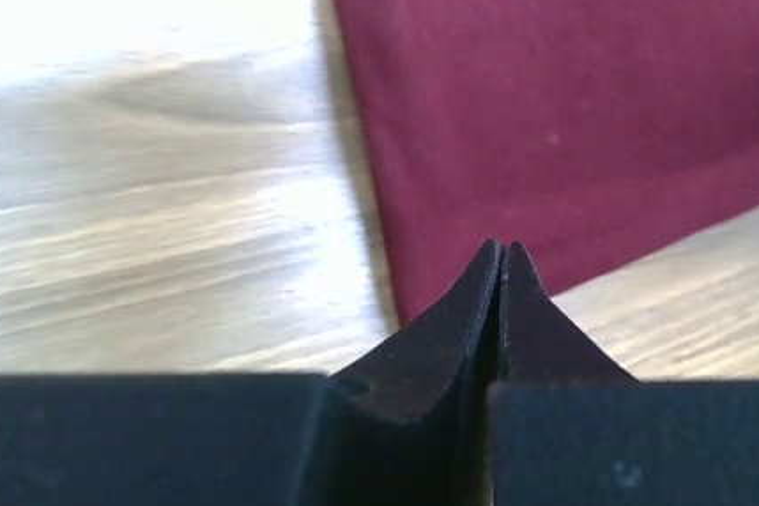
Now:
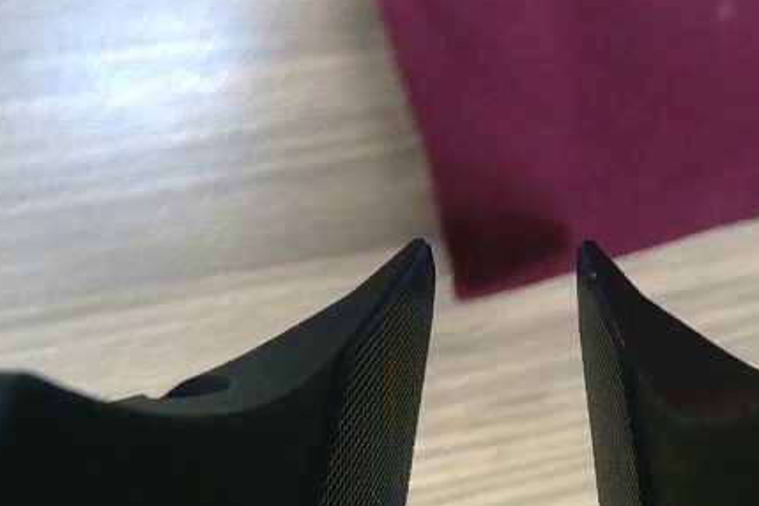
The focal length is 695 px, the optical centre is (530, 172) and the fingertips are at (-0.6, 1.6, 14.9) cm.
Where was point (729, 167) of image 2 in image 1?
[568, 243]
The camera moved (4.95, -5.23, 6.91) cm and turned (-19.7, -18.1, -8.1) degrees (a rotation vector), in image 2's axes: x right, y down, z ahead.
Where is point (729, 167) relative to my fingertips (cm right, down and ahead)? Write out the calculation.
Match in image 1: (568, 243)
Lens distortion: small
Corrected for the turn = (568, 243) rotated by (19.7, 18.1, 8.1) degrees = (812, 18)
Parallax in y = 18 - 167 = -149 px
Pixels from centre = 18 - 172 = -154 px
Depth = (focal length * move down - pixels from centre * move ahead) / parallax = (695 * (-5.23) - (-154) * 6.91) / (-149) = (-3634.85 - (-1064.14)) / (-149) = -2570.71 / (-149) = 17.3 cm
Right of the camera = (x - centre x) * depth / focal length = (729 - 530) * 17.3 / 695 = 5.0 cm
Down from the camera = (y - centre y) * depth / focal length = (167 - 172) * 17.3 / 695 = -0.1 cm
From the fingertips = (right, down, depth) - fingertips = (5.0, -0.1, 17.3) - (-0.6, 1.6, 14.9) = (5.6, -1.7, 2.4) cm
Is that point where the fingertips would close? no
